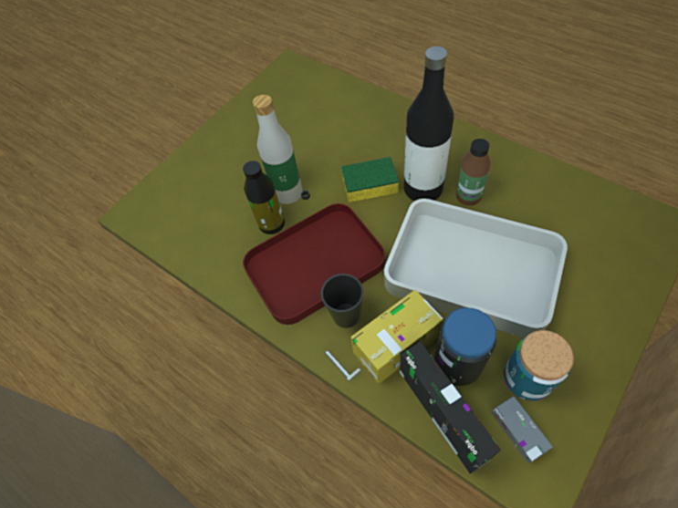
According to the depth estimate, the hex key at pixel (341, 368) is 78 cm from the camera.
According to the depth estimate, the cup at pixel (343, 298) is 82 cm from the camera.
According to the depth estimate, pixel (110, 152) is 204 cm from the camera.
